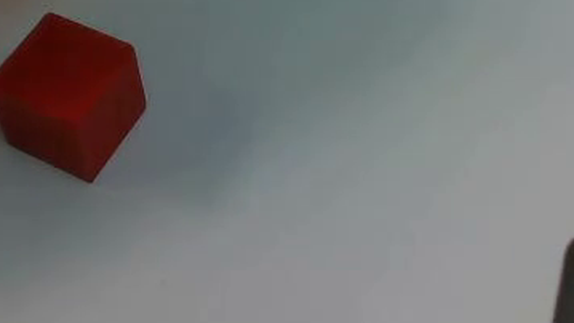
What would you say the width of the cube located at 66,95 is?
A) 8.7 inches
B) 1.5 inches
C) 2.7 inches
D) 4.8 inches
C) 2.7 inches
